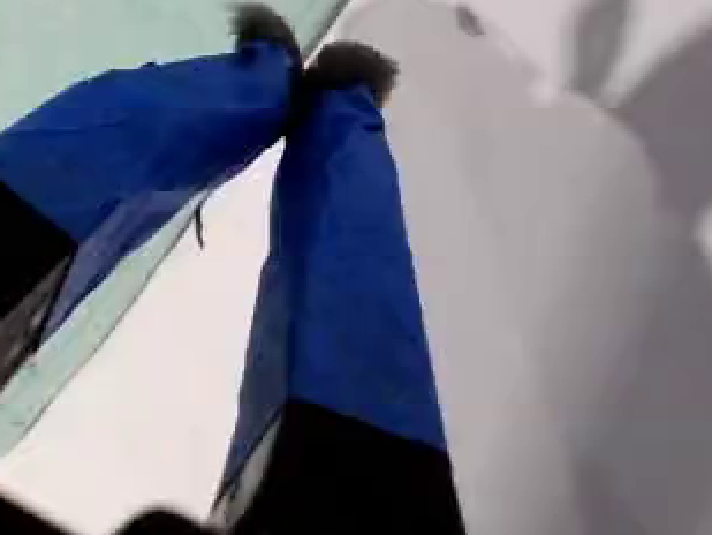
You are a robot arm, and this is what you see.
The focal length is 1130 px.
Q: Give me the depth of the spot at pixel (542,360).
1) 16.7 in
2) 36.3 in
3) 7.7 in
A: 3
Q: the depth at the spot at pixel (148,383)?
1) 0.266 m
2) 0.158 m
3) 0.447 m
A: 1
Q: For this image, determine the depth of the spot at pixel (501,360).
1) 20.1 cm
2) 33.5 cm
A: 1
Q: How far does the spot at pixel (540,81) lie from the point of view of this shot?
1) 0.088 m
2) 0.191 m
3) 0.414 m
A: 2
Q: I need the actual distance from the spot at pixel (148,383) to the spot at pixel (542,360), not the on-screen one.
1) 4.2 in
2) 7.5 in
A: 1
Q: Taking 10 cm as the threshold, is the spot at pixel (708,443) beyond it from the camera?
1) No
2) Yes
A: 2
